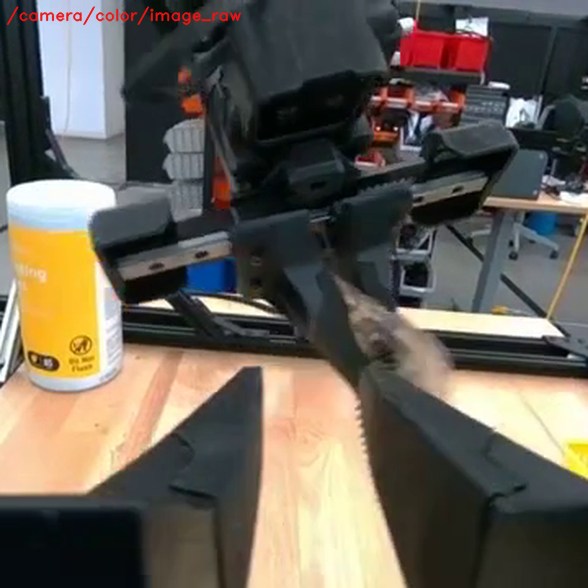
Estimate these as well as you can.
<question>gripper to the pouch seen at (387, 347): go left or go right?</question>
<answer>Right</answer>
